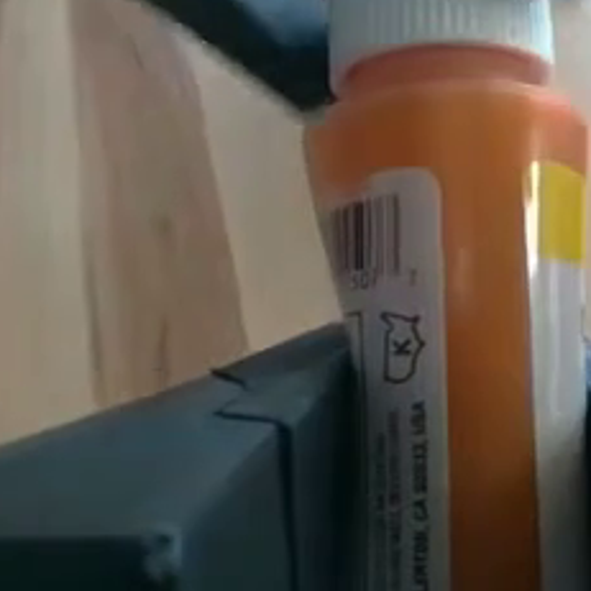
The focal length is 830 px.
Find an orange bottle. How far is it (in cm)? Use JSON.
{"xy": [446, 280], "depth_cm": 8.0}
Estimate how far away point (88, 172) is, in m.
0.276
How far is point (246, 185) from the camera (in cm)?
28.2
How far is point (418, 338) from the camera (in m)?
0.079
